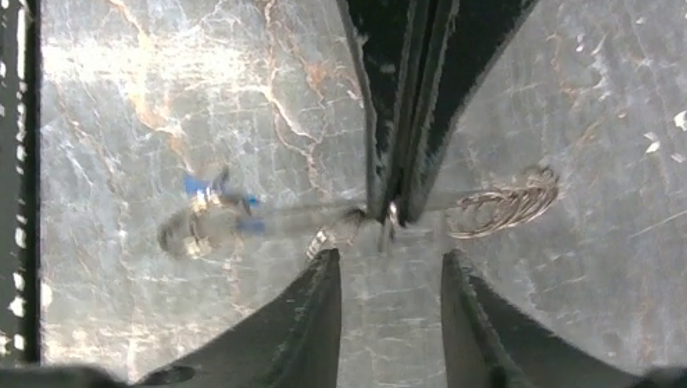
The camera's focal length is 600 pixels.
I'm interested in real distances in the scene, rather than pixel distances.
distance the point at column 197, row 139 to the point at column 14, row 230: 10 cm
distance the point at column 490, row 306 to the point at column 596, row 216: 25 cm
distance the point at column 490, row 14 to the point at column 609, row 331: 28 cm
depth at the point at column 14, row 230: 30 cm
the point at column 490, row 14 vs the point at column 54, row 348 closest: the point at column 490, row 14
